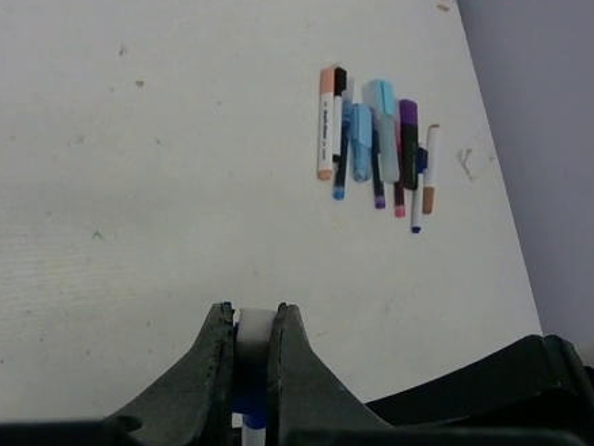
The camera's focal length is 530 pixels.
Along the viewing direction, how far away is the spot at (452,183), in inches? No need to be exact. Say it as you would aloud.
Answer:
twenty-six inches
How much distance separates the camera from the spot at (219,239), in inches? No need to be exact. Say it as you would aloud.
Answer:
sixteen inches
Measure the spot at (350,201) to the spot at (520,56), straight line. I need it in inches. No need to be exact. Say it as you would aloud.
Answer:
seventeen inches
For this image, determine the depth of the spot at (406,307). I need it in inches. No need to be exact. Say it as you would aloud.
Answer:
twenty-one inches
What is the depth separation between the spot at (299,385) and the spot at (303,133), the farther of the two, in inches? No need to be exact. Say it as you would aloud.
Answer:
sixteen inches
